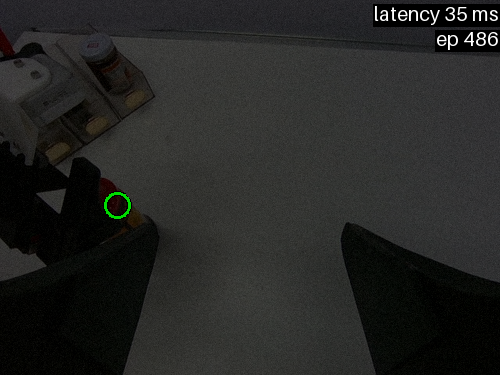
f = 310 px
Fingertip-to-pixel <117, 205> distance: 9.7 in.
